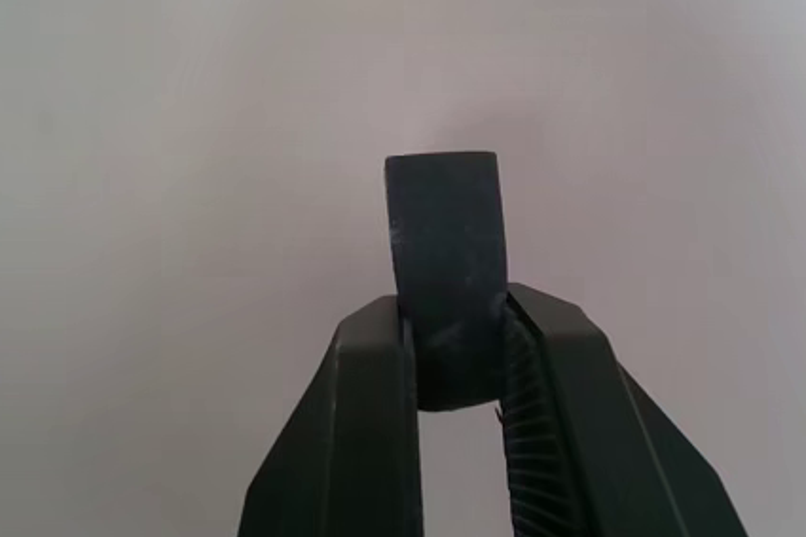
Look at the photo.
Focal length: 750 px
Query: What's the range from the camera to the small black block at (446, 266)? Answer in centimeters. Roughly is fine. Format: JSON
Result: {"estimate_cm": 9}
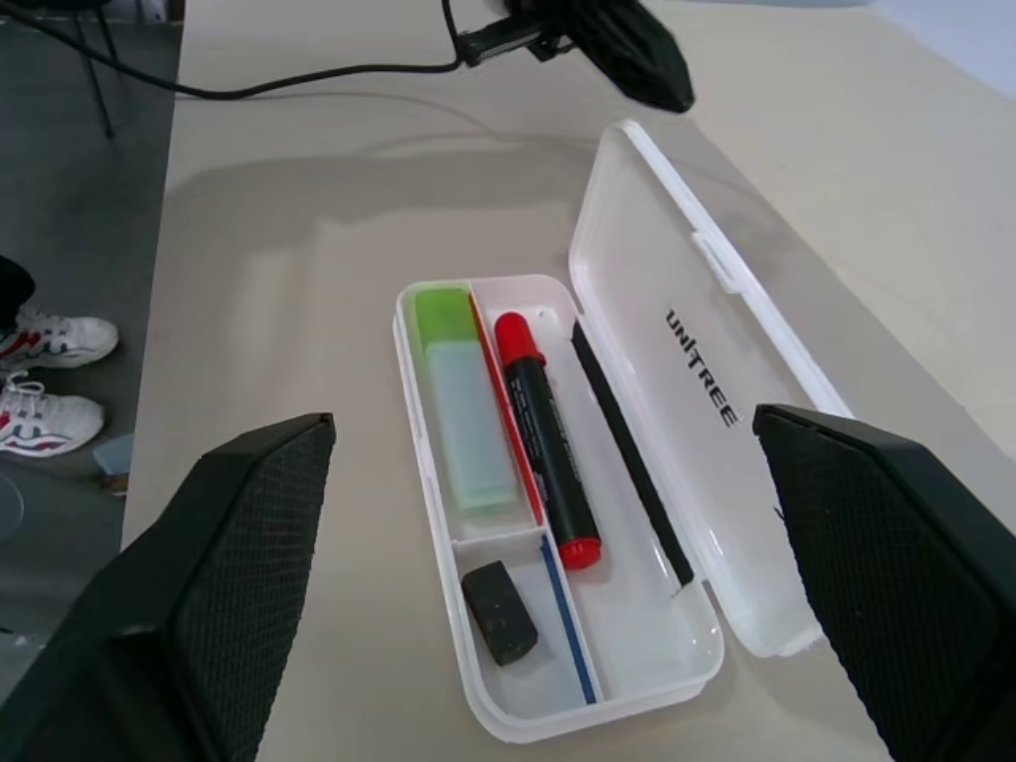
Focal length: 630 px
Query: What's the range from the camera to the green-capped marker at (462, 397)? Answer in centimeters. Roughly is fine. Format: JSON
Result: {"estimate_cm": 27}
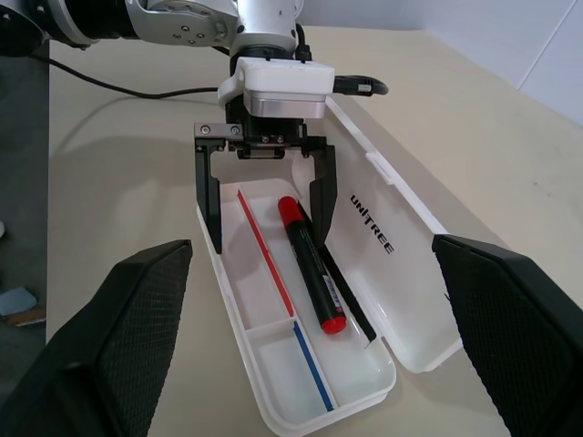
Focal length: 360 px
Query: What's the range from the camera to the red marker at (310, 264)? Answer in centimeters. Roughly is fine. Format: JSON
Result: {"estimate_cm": 27}
